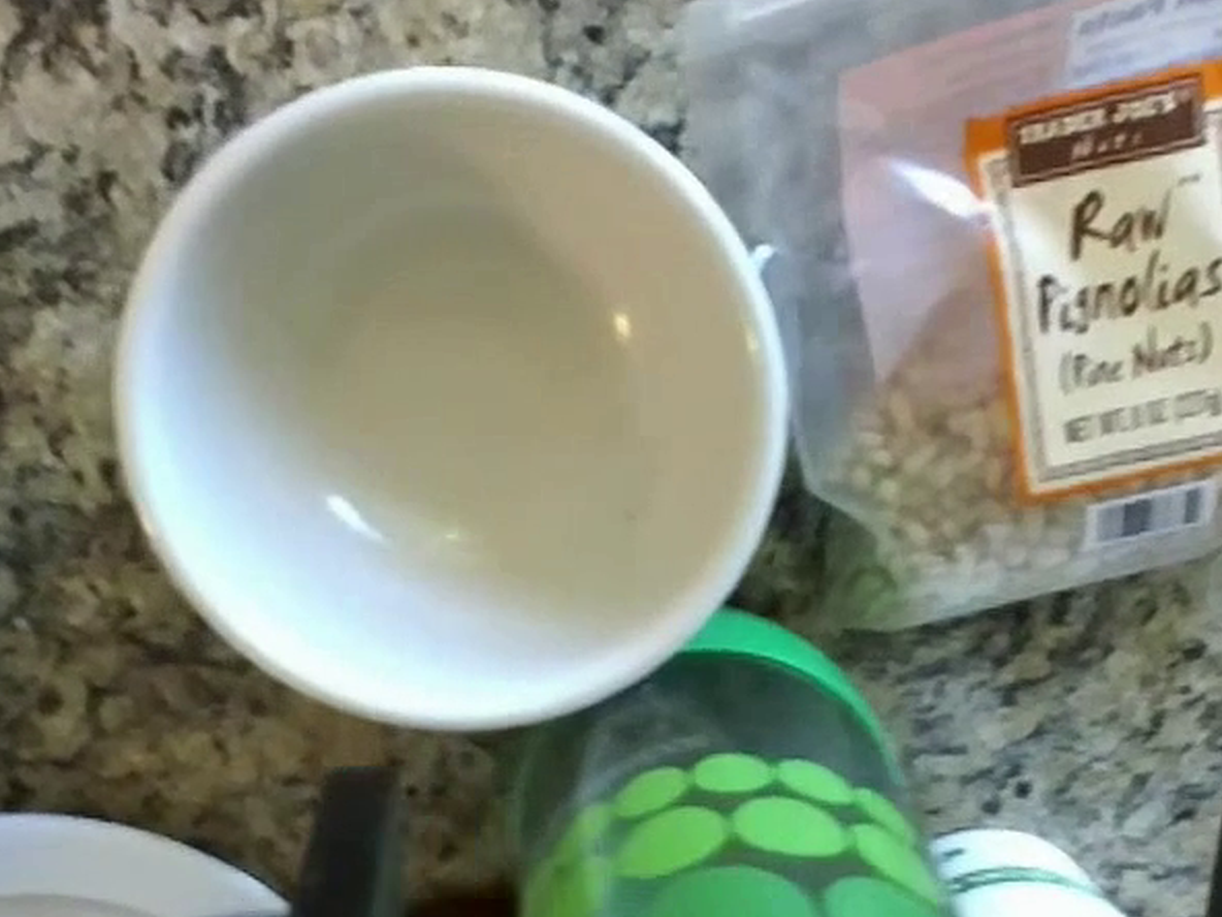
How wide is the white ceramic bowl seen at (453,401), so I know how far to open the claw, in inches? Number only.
5.2
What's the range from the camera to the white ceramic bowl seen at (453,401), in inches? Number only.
13.7
